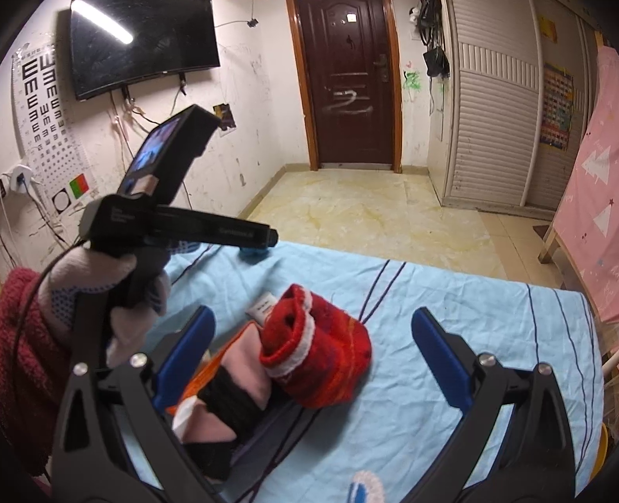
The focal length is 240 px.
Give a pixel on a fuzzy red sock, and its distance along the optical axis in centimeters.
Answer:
[320,358], 11.4 centimeters

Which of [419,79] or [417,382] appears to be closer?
[417,382]

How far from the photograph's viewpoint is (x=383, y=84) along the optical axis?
1.673 metres

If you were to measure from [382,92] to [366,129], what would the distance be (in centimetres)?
40.1

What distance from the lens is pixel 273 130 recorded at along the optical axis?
2103 millimetres

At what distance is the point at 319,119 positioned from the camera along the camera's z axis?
2055mm

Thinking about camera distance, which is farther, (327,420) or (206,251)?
(206,251)

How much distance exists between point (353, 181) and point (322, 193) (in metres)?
0.336

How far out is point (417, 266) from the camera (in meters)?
0.222

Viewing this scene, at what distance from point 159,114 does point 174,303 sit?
1.132 m

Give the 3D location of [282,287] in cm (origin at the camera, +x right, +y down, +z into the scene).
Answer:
(-2.6, 3.5, 22.8)

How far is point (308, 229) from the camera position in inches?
63.38

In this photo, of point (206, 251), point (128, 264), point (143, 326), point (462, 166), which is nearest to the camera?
point (128, 264)

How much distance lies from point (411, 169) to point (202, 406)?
2.424 metres

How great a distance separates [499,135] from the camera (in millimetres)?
1121

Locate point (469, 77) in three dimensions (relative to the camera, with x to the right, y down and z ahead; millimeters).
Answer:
(1010, -1090, 955)

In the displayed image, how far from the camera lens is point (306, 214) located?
1755mm

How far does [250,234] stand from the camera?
183 millimetres
